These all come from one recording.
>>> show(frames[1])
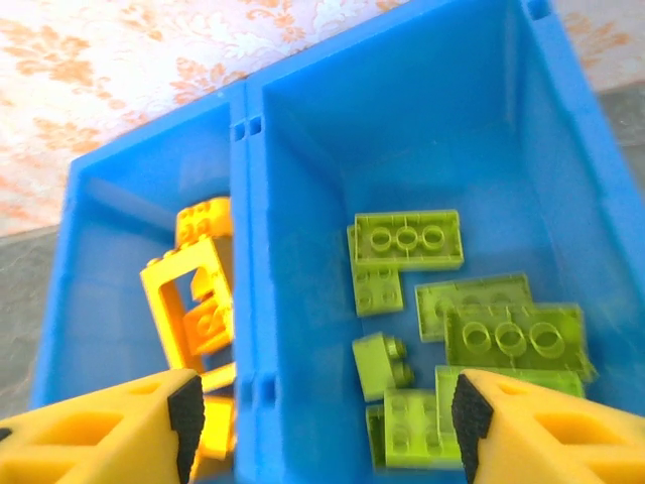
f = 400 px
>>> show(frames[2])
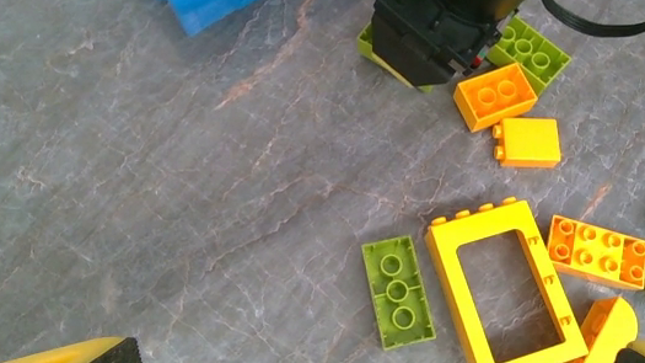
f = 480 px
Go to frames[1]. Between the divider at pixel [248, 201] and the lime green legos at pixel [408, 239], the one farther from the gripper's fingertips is the lime green legos.
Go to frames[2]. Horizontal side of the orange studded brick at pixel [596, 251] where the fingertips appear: left
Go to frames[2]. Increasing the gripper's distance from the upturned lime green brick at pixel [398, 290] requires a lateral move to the left.
